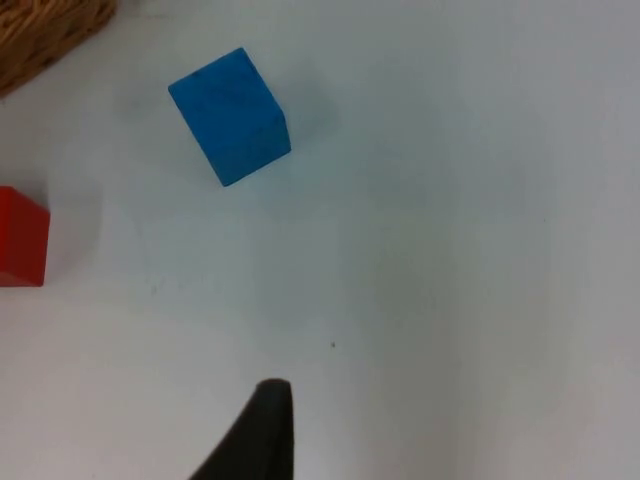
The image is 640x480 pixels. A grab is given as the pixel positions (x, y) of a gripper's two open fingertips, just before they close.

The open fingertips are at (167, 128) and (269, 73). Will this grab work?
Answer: Yes

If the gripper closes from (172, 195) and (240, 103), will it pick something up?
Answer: No

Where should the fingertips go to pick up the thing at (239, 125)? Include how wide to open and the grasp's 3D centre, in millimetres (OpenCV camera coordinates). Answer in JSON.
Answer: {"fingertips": [[181, 154], [285, 98]], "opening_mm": 72, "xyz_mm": [-52, -81, 374]}

